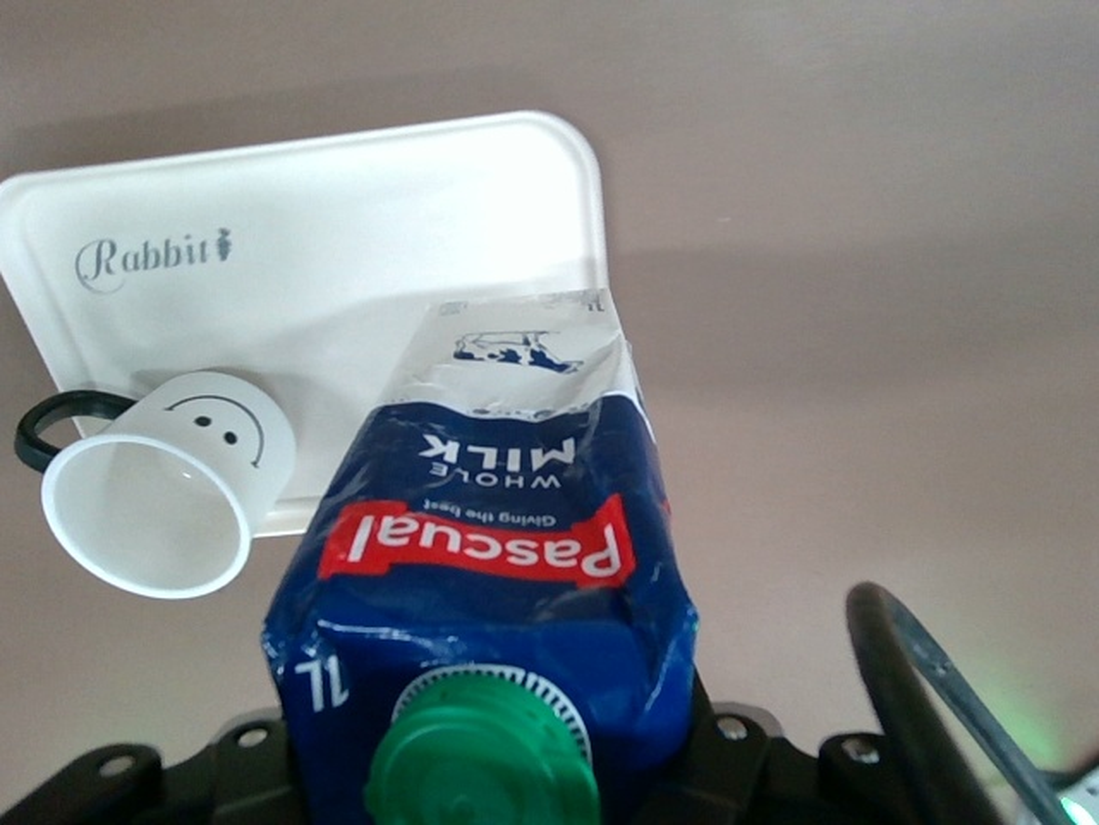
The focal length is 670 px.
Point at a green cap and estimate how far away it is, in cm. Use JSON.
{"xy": [478, 751], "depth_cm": 9.6}
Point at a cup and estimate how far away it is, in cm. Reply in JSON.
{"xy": [158, 499], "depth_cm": 35.9}
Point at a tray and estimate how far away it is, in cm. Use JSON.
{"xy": [280, 265], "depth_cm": 34.7}
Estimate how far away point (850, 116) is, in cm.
31.9
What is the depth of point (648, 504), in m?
0.133
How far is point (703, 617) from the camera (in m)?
0.463
